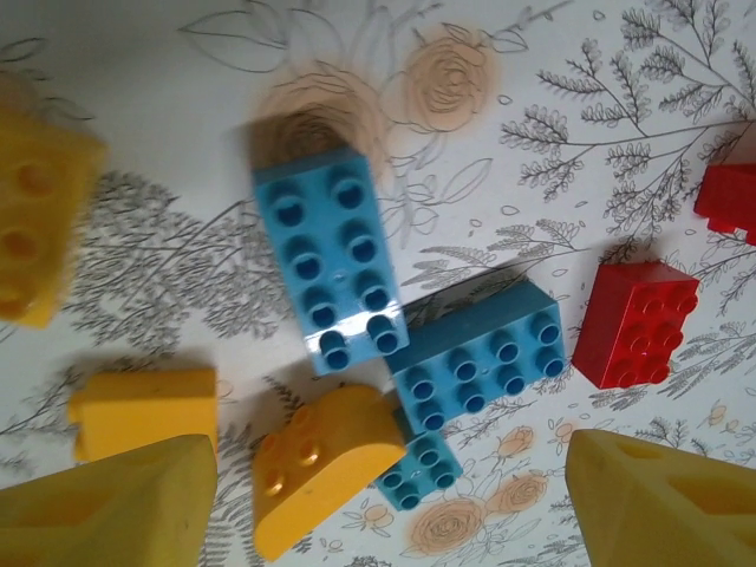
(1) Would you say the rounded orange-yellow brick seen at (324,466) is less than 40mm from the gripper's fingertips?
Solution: No
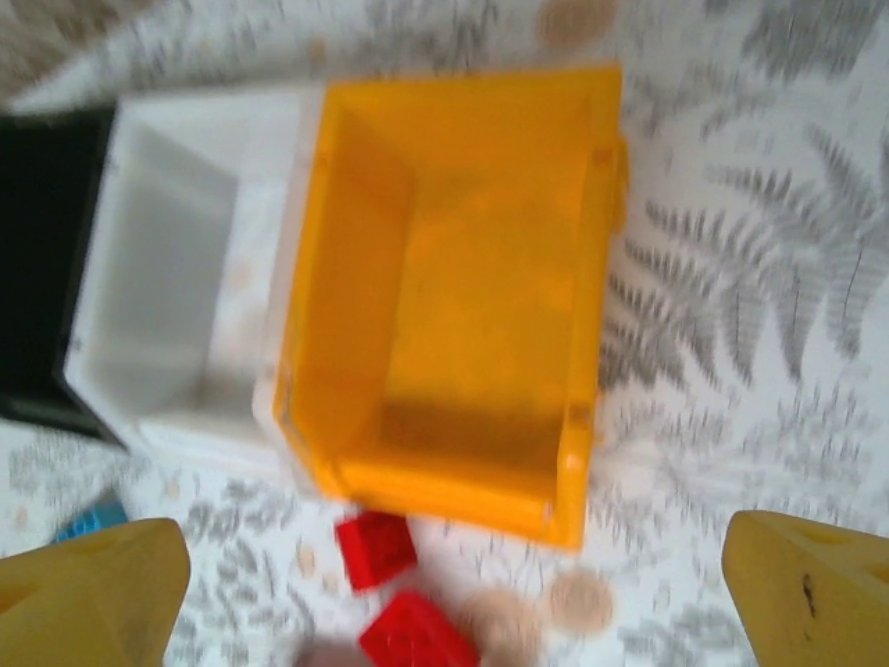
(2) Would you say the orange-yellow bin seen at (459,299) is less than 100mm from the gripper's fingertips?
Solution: No
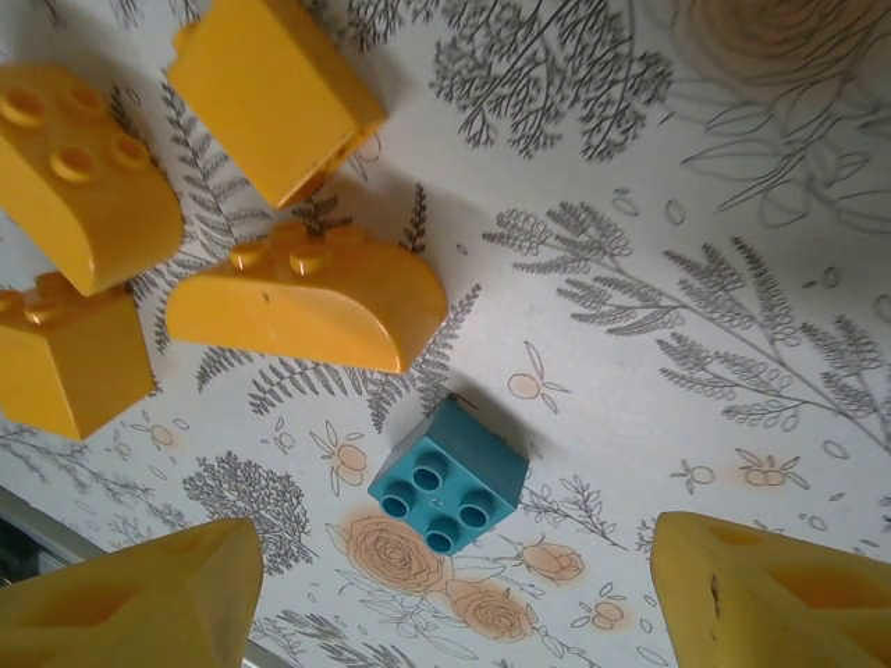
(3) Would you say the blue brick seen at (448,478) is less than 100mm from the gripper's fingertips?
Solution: Yes
